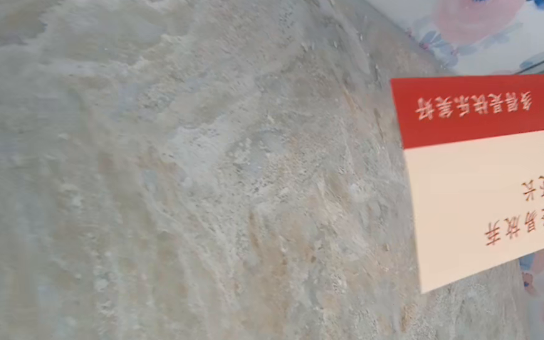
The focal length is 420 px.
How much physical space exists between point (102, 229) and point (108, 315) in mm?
35

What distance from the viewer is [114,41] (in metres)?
0.239

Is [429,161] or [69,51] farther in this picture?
[69,51]

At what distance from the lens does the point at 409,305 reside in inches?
13.76

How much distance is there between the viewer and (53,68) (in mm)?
215

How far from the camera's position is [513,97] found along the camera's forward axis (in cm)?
20.7

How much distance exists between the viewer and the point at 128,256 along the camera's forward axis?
0.209 metres

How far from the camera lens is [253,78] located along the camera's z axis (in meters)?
0.298

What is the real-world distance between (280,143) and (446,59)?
41.4cm

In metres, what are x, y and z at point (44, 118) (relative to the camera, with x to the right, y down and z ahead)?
(-0.090, -0.018, 0.205)

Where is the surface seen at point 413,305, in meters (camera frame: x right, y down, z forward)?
(0.128, 0.114, 0.353)

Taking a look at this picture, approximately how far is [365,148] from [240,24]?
0.462ft

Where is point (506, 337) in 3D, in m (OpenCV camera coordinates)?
(0.309, 0.206, 0.485)

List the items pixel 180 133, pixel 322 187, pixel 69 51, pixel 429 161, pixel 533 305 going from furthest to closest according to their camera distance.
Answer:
pixel 533 305 → pixel 322 187 → pixel 180 133 → pixel 69 51 → pixel 429 161

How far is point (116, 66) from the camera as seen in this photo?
0.771 feet

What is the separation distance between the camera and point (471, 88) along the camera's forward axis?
0.648 ft

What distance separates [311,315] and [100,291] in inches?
5.03

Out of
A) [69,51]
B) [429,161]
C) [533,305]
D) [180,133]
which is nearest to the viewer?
[429,161]

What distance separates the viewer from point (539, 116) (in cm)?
21.2

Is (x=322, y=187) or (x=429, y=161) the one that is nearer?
(x=429, y=161)

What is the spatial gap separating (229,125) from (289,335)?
12.4 centimetres

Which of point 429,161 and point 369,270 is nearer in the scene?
point 429,161

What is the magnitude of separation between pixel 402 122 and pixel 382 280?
185mm
